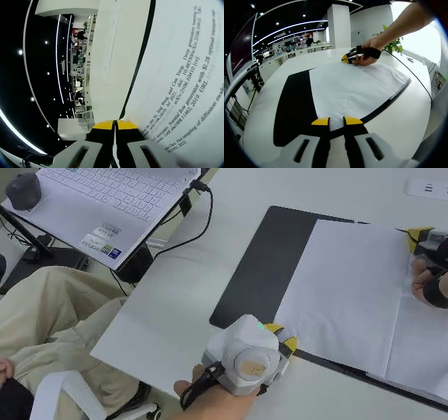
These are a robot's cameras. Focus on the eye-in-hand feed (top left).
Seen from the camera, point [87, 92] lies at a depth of 99.8 inches.
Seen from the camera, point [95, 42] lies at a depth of 20.3 inches.
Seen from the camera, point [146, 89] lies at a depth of 3.0 inches.
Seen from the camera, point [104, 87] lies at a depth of 10.7 inches.
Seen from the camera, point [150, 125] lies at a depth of 2.6 inches.
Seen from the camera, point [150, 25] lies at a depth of 2.8 inches.
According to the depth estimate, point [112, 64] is 7.5 inches from the camera.
